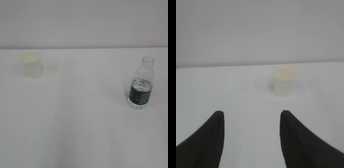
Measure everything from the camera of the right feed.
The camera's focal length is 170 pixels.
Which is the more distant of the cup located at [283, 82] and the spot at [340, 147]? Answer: cup located at [283, 82]
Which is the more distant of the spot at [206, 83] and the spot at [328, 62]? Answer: spot at [328, 62]
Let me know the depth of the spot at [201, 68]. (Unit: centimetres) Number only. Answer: 77.4
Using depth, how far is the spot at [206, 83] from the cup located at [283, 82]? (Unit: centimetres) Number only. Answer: 31.8
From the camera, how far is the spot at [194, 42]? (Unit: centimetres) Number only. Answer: 73.3
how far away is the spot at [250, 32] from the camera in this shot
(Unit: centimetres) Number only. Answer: 71.8
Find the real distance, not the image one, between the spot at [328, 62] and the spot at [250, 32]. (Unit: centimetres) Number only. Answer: 38.9
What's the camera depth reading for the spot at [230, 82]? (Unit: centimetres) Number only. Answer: 69.7
